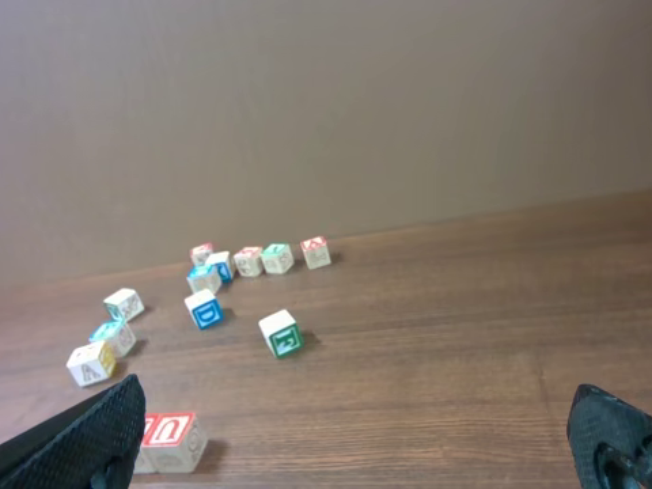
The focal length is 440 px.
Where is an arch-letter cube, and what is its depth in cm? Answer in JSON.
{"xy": [91, 361], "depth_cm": 43.7}
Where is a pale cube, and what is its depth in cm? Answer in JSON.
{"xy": [124, 304], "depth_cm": 54.9}
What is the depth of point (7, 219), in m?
0.69
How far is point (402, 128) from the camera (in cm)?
57.4
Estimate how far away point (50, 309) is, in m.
0.64
